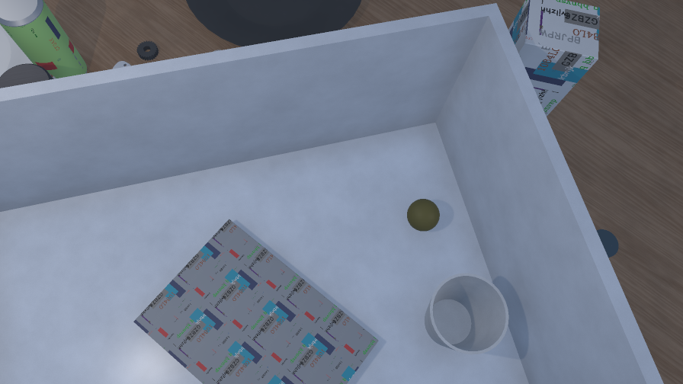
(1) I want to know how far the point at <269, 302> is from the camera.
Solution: I'd estimate 23.2 inches.
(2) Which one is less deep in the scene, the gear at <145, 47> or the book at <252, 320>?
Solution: Pretty sure it's the book.
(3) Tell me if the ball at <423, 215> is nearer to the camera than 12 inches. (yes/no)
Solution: No
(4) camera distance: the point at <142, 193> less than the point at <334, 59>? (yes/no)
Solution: No
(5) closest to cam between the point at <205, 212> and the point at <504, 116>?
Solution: The point at <504, 116>, I think.
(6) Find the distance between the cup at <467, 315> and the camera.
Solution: Maybe 24.1 inches.
